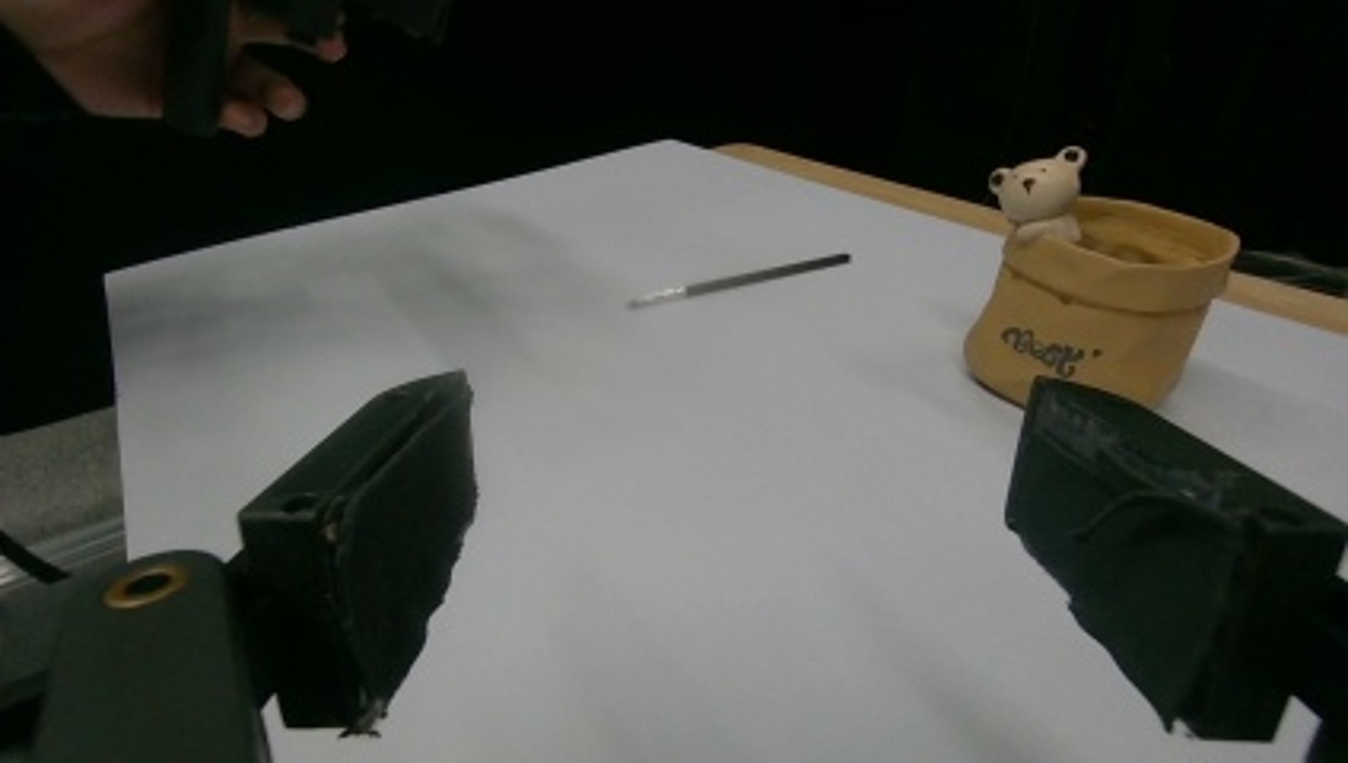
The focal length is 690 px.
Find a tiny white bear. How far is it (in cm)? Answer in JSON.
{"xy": [1038, 189], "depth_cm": 26.0}
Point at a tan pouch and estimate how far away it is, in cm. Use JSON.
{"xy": [1092, 316], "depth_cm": 26.0}
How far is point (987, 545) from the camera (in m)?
0.24
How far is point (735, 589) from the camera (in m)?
0.23
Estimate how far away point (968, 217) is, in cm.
55.0
